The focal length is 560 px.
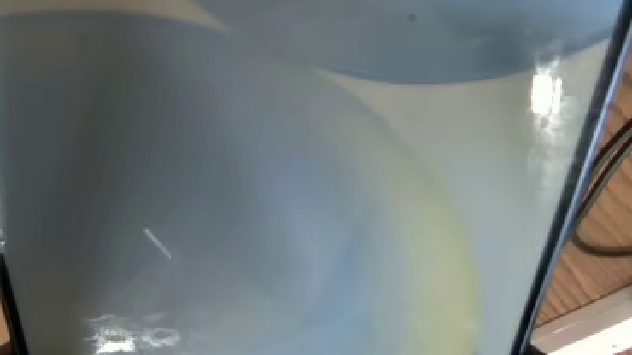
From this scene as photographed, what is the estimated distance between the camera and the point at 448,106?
0.07 metres

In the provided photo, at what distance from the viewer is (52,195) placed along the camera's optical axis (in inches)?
2.58

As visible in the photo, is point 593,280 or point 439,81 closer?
point 439,81

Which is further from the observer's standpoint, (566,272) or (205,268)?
(566,272)

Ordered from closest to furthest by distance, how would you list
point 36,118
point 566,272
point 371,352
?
point 36,118
point 371,352
point 566,272

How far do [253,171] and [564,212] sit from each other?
1.58 inches

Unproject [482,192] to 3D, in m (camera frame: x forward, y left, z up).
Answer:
(0.071, -0.021, -0.002)

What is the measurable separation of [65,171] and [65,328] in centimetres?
2.5

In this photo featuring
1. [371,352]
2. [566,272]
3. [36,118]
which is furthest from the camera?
[566,272]

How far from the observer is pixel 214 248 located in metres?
0.07

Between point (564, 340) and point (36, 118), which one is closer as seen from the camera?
point (36, 118)

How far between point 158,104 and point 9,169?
20 millimetres

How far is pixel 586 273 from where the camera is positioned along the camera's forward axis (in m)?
0.42

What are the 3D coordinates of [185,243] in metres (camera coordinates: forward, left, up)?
(0.070, 0.017, -0.008)

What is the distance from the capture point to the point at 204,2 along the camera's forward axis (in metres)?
0.06

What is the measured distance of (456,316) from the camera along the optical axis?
3.15 inches

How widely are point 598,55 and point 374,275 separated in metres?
0.04

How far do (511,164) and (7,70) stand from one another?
5.9cm

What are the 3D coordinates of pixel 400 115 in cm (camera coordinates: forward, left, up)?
(6.5, -1.0, 0.7)

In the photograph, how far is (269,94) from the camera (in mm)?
62

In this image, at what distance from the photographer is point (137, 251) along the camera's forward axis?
0.231 ft

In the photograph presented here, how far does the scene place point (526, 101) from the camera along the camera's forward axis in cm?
6.5
